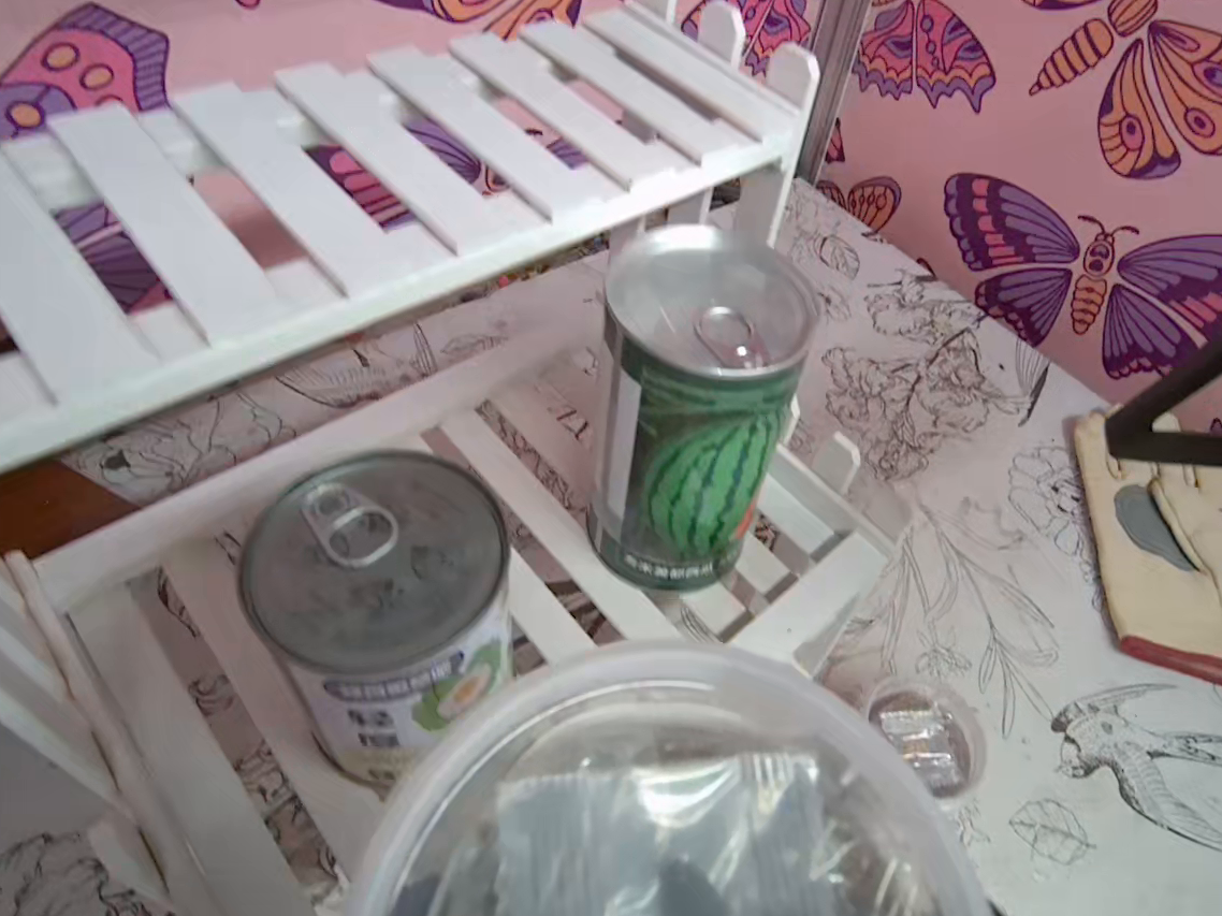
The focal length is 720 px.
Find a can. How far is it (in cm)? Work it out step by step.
Pixel: (712, 304)
Endpoints: (631, 581), (731, 232)
Size in pixels = sqrt((731 - 631)^2 + (581 - 232)^2) = 363 px
Physical size ≈ 13.5 cm
Depth = focal length * physical size / size in pixels = 720 * 13.5 / 363 = 26.8 cm
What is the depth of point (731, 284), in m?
0.251
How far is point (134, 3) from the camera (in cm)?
37.5
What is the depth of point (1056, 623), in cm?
50.7
